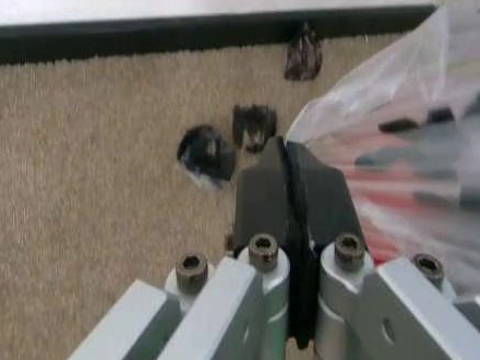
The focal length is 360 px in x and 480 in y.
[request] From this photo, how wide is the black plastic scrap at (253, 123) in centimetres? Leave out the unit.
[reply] 6.3
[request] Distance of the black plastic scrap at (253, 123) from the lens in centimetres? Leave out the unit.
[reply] 49.6
